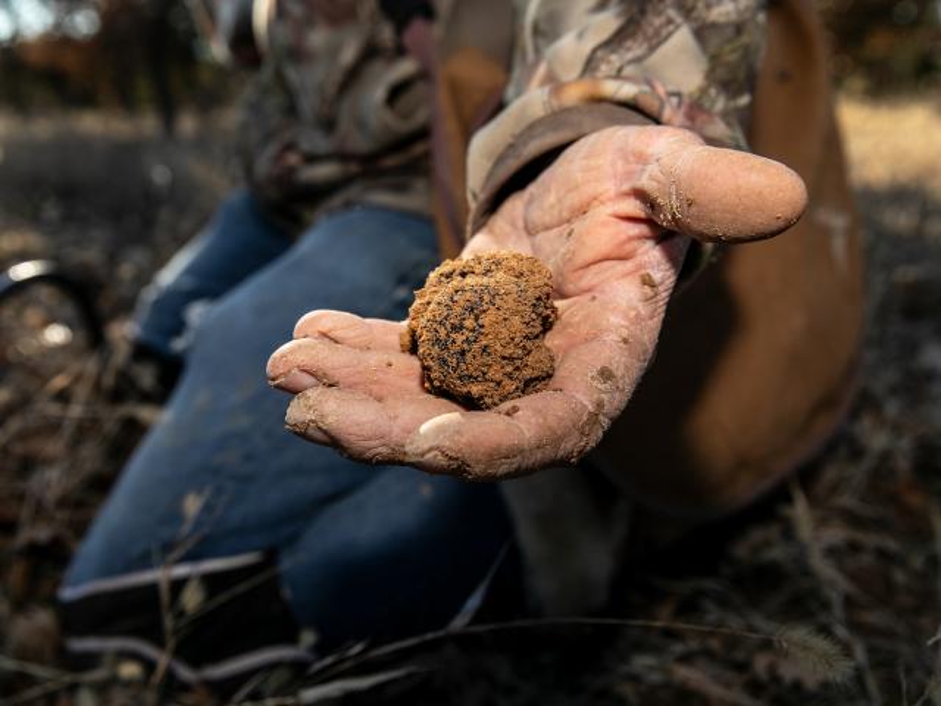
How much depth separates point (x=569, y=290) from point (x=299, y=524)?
12.9 centimetres
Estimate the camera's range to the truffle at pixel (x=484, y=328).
32.6 centimetres
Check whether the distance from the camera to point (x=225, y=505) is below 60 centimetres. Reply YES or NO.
YES
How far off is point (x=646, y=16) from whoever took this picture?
39.1 centimetres
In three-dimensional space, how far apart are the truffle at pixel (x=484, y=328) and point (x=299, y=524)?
18.5 centimetres
